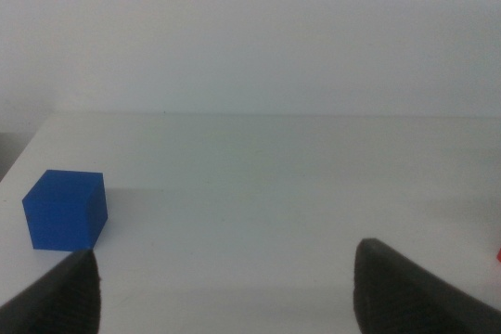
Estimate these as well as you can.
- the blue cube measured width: 0.071 m
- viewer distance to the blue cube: 0.343 m
